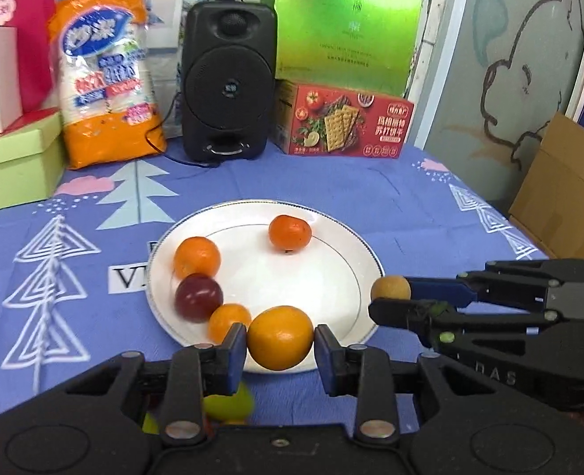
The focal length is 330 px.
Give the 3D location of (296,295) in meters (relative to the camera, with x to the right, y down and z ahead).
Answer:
(0.004, 0.050, 0.280)

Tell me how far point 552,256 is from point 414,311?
1061 millimetres

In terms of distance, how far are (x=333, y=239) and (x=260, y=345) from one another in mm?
207

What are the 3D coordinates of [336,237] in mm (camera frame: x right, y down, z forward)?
(44, 0, 329)

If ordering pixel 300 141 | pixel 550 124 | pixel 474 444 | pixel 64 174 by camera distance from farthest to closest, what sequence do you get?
pixel 550 124
pixel 300 141
pixel 64 174
pixel 474 444

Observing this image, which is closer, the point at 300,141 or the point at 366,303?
the point at 366,303

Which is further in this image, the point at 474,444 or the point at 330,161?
the point at 330,161

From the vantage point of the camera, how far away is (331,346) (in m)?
0.116

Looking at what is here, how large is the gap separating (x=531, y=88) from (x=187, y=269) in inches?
43.81

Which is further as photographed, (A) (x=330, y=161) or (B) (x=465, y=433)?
(A) (x=330, y=161)

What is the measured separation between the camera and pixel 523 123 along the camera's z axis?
2.798 ft

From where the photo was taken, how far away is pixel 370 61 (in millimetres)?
489

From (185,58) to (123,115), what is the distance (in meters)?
0.112

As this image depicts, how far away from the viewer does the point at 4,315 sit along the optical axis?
19.3 cm

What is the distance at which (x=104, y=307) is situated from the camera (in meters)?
0.232

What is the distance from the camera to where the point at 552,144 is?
800mm

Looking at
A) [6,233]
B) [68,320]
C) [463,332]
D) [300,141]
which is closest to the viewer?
[463,332]

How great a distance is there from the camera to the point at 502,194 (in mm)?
1027

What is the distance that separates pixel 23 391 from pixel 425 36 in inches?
32.09

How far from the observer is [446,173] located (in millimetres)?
565

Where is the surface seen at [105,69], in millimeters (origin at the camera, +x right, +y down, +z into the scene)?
(-238, -222, 338)

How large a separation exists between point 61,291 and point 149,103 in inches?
11.27

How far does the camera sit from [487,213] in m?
0.476
